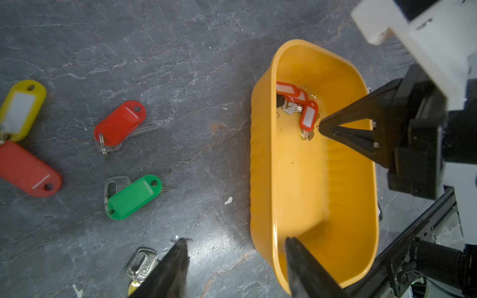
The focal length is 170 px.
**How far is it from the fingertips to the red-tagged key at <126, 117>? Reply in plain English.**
roughly 0.146 m

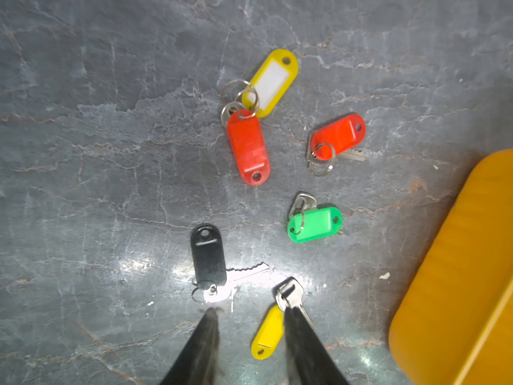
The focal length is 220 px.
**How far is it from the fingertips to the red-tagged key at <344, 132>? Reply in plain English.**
roughly 0.137 m

